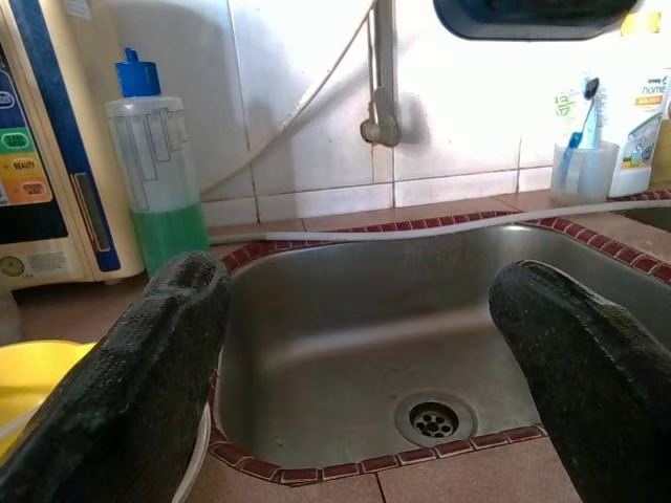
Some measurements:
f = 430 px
Question: Is the gap between the camera and point (274, 95) smaller than 1300 mm? Return a boolean.
Answer: True

Question: Is the gap between the camera and point (532, 52) smaller than 300 mm? Return a boolean.
Answer: False

Question: Is the gap between the camera and point (560, 82) smaller than 300 mm? Return a boolean.
Answer: False

Question: Is the gap between the camera and point (346, 214) smaller than 900 mm? Return a boolean.
Answer: True

Question: Is the gap between the camera and point (563, 42) smaller than 300 mm? Return a boolean.
Answer: False

Question: Is the gap between the camera and point (24, 205) smaller than 600 mm? Return a boolean.
Answer: True

Question: Distance from point (532, 52) to point (24, 205)? Use millimeters. Leave out the unit.
Answer: 606

